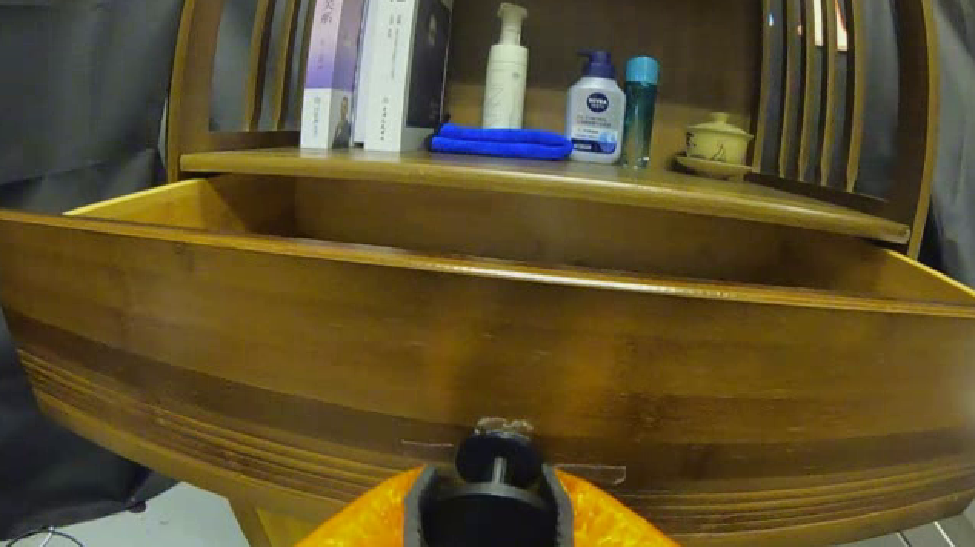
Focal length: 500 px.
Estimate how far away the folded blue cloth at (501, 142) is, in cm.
48.3
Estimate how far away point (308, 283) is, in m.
0.141
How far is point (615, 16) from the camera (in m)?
0.570
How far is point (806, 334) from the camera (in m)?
0.131
